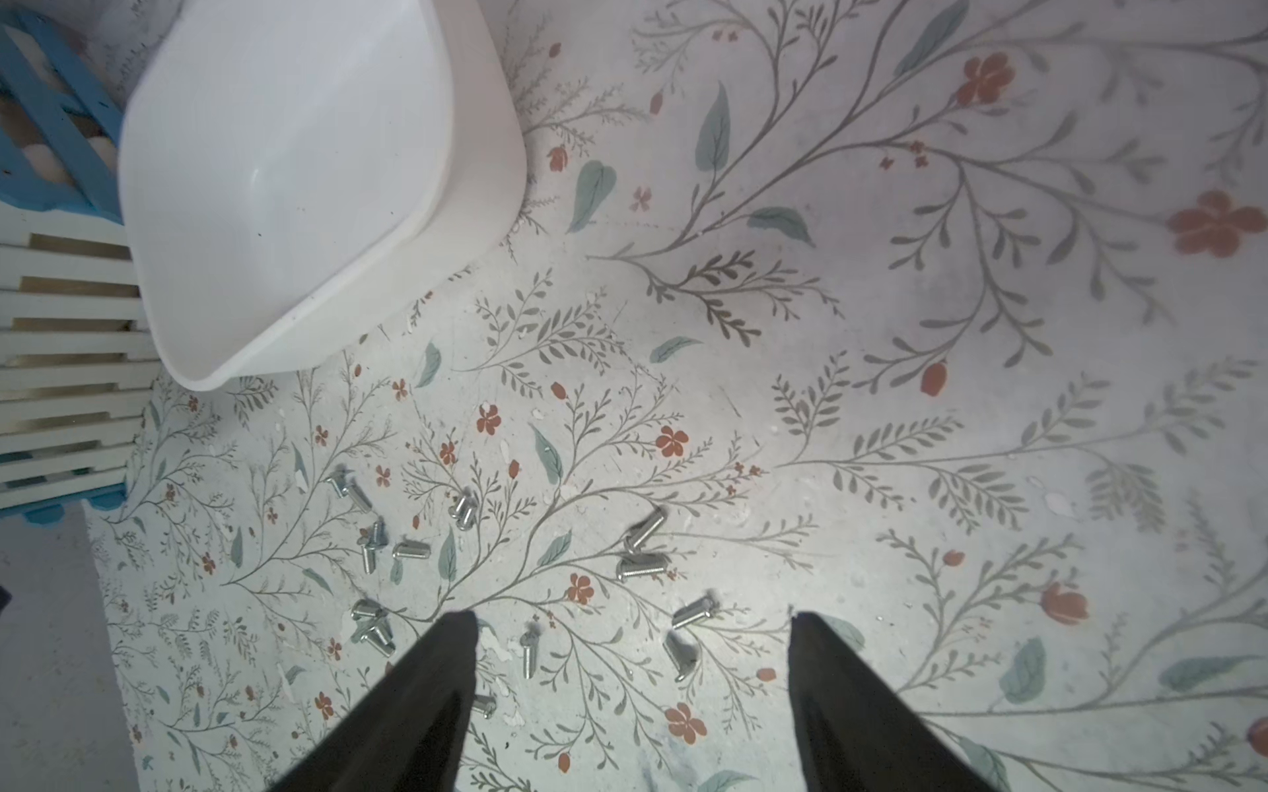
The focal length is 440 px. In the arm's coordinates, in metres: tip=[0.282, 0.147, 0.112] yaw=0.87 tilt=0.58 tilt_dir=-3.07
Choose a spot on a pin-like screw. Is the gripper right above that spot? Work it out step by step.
Pin-like screw: at (640, 534)
Where the gripper would land: (734, 499)
Gap right in the picture ≈ -0.042 m
Gap up in the picture ≈ -0.020 m
Picture right, in the arm's axes = (cos(yaw), sin(yaw)) = (cos(0.87), sin(0.87)) = (0.645, 0.764)
Picture up, in the arm's axes = (-sin(yaw), cos(yaw)) = (-0.764, 0.645)
Move = gap right × picture right + gap up × picture up = -0.042 × (0.645, 0.764) + (-0.020) × (-0.764, 0.645) = (-0.012, -0.045) m
New position = tip + move = (0.282, 0.147) + (-0.012, -0.045) = (0.270, 0.102) m
Distance to move = √((-0.012)² + (-0.045)²) = 0.047 m
Lined up (within 0.02 m)? 0.047 ≥ 0.02, so no
